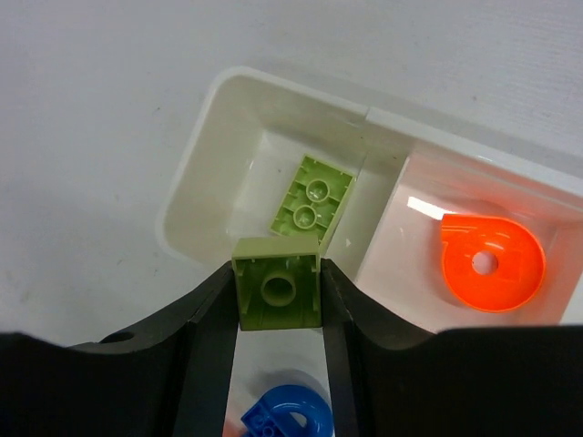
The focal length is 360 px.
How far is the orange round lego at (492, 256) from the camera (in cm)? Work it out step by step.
True size ~ 4.6 cm
Edges: (489, 310), (495, 217)
Size in pixels = sqrt((495 - 489)**2 + (310 - 217)**2) = 93 px
Depth = focal length * true size / size in pixels = 360 * 4.6 / 93 = 17.8 cm
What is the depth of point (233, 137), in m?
0.202
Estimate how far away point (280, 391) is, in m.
0.208
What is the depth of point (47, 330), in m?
0.260
